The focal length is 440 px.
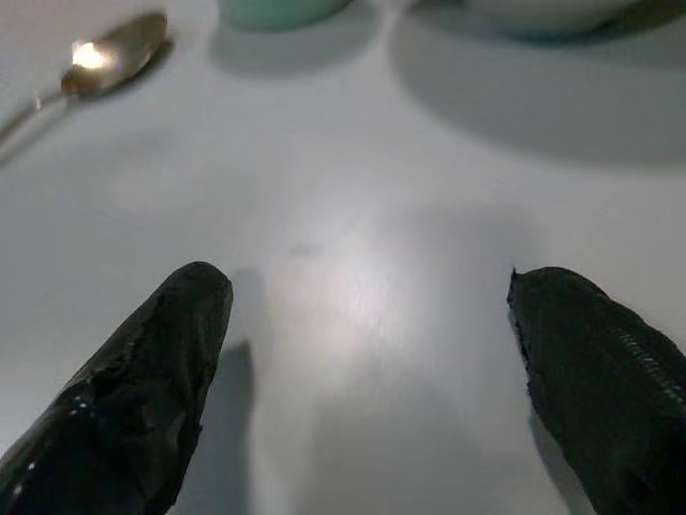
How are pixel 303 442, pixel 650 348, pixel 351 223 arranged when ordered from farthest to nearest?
1. pixel 351 223
2. pixel 303 442
3. pixel 650 348

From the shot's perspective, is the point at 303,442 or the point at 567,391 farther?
the point at 303,442

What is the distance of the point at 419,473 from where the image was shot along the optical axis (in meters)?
0.09

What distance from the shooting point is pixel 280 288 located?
12.1 centimetres

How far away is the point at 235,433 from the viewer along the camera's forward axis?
100mm

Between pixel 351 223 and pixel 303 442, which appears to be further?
pixel 351 223

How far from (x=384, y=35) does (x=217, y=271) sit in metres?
0.14

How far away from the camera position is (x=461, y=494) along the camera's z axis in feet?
0.29

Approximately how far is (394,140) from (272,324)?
0.256ft

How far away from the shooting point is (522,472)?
0.287 feet

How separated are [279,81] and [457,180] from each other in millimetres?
94

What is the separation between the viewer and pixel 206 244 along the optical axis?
133 millimetres

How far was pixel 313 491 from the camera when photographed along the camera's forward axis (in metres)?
0.09

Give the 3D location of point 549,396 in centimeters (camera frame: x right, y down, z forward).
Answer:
(4.0, 2.7, 8.2)

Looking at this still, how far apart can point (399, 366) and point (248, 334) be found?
0.132 ft

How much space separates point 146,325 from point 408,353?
6.1 cm

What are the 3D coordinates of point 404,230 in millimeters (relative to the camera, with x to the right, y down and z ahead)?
(19, -8, 127)

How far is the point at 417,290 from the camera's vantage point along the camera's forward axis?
115 mm

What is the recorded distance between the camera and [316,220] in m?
0.13

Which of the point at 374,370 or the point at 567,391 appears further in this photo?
the point at 374,370

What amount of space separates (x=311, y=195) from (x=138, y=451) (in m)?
0.09

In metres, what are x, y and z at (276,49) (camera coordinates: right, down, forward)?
(-0.030, -0.095, 0.197)

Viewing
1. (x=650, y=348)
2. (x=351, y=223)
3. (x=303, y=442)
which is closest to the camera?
(x=650, y=348)
